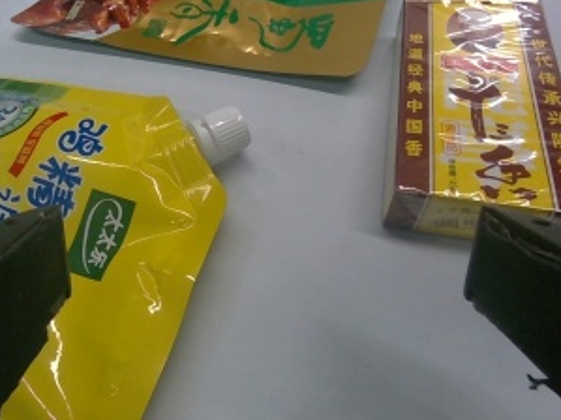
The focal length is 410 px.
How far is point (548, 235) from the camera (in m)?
0.071
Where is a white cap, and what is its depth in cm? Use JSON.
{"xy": [220, 132], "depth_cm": 16.6}
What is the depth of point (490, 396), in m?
0.122
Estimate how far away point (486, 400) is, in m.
0.121
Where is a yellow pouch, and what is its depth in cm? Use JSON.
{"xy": [2, 147], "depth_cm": 17.4}
